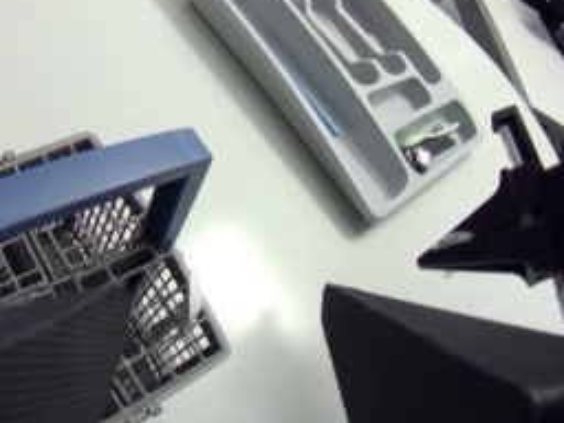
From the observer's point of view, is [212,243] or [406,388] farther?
[212,243]

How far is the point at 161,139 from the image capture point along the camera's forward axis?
0.176 meters

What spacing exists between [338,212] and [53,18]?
352 mm

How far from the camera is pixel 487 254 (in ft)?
0.941

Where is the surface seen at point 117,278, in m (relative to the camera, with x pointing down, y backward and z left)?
(0.034, -0.232, 0.079)

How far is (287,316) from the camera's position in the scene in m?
0.410

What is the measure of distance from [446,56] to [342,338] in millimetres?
783

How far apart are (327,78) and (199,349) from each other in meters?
0.379

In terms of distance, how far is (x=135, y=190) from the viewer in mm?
165

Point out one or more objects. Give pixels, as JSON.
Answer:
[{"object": "organizer", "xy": [311, 18]}]

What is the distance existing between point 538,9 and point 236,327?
1.334 meters

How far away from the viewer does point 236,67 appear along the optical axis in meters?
0.530

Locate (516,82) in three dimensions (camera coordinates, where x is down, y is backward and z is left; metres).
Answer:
(-0.249, -0.913, -0.483)

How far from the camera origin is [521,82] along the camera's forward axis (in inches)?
35.46

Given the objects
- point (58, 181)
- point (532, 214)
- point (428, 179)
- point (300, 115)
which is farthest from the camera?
point (428, 179)

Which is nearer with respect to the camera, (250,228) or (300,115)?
(250,228)

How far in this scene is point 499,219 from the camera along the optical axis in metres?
0.288

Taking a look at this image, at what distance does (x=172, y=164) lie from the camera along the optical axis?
173mm
